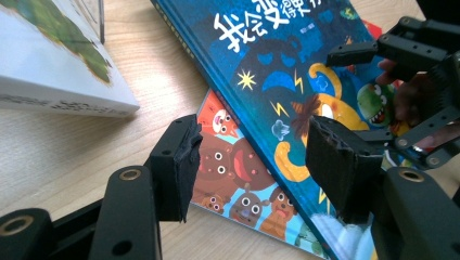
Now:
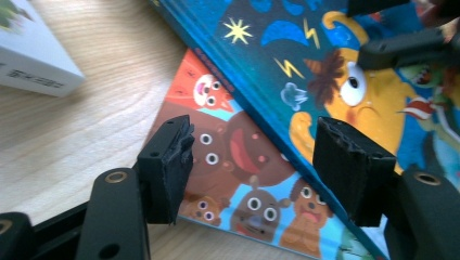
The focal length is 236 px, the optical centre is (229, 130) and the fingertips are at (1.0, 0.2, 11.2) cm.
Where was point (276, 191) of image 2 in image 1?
[260, 194]
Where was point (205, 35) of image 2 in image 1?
[224, 82]
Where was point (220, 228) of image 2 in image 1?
[223, 215]
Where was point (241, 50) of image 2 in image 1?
[247, 94]
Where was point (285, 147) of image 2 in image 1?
[270, 165]
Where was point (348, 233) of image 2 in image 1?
[305, 226]
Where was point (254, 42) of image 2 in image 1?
[257, 88]
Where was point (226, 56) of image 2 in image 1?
[236, 98]
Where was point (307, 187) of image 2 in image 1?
[282, 193]
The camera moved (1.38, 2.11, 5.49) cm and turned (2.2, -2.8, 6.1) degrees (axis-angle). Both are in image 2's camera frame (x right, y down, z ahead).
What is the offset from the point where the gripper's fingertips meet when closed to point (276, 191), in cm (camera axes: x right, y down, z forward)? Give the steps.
Match in image 1: (260, 194)
Lens distortion: small
With the camera's turn undone = (260, 194) rotated by (-2.2, 2.8, -6.1) degrees = (279, 200)
Shift in y = 200 - 191 = 9 px, too small to triangulate
Depth ~ 11.8 cm
Right of the camera = (x - centre x) * depth / focal length = (276 - 229) * 11.8 / 236 = 2.4 cm
Down from the camera = (y - centre y) * depth / focal length = (191 - 130) * 11.8 / 236 = 3.1 cm
From the fingertips = (right, down, depth) - fingertips = (2.4, 3.1, 11.8) - (1.0, 0.2, 11.2) = (1.4, 2.9, 0.6) cm
If I closed now, would that point be between the fingertips? no
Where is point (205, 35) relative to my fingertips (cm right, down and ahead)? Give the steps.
Match in image 1: (224, 82)
Lens distortion: small
With the camera's turn undone = (224, 82) rotated by (-2.2, 2.8, -6.1) degrees = (231, 92)
Shift in y = 92 - 35 = 57 px
Pixels from centre = 92 - 130 = -38 px
Depth = (focal length * move down - pixels from centre * move ahead) / shift = (236 * 2.11 - (-38) * 5.49) / 57 = (497.96 - (-208.62)) / 57 = 706.58 / 57 = 12.4 cm
Right of the camera = (x - centre x) * depth / focal length = (205 - 229) * 12.4 / 236 = -1.3 cm
Down from the camera = (y - centre y) * depth / focal length = (35 - 130) * 12.4 / 236 = -5.0 cm
From the fingertips = (right, down, depth) - fingertips = (-1.3, -5.0, 12.4) - (1.0, 0.2, 11.2) = (-2.3, -5.2, 1.2) cm
If I closed now, would that point be between the fingertips? no
